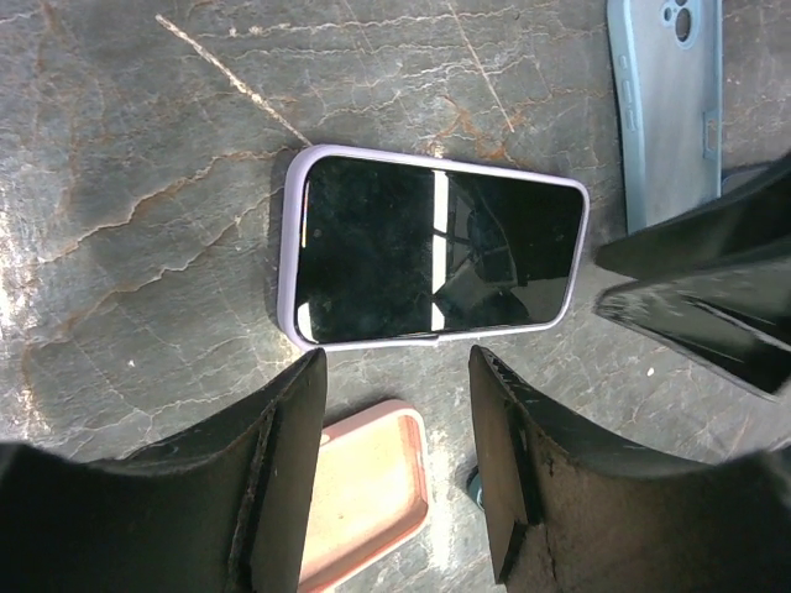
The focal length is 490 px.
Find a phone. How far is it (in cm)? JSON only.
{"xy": [408, 250], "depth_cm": 19.1}
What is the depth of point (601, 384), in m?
0.310
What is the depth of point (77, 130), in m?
0.136
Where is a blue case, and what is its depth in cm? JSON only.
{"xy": [669, 77], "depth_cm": 25.8}
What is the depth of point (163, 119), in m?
0.146
